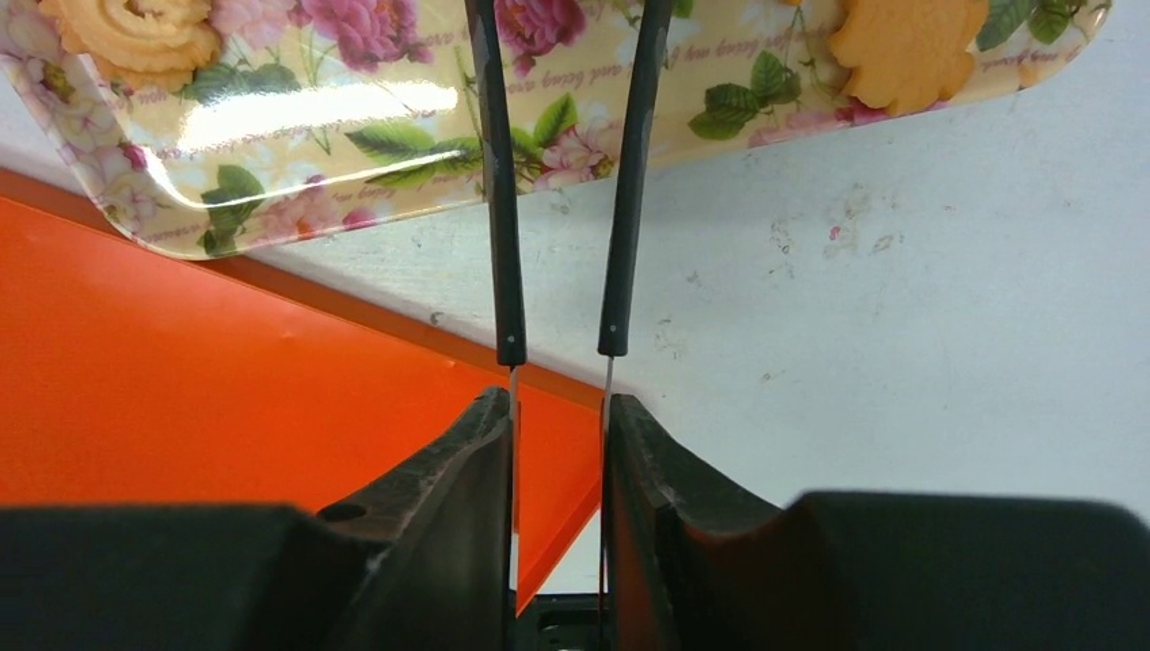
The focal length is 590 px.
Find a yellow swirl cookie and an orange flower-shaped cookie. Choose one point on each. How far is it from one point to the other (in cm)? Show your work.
Yellow swirl cookie: at (136, 34), depth ≈ 15.5 cm
Orange flower-shaped cookie: at (906, 48), depth ≈ 16.2 cm
Offset across the image ≈ 20.9 cm
Depth offset = 16.2 - 15.5 = 0.7 cm
Distance = √(offset across the image² + depth offset²) = √(20.9² + 0.7²) = 20.9 cm
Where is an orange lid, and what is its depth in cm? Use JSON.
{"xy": [204, 393], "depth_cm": 22.9}
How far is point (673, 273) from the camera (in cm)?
21.8
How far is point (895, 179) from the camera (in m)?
0.204
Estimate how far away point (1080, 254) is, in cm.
22.6
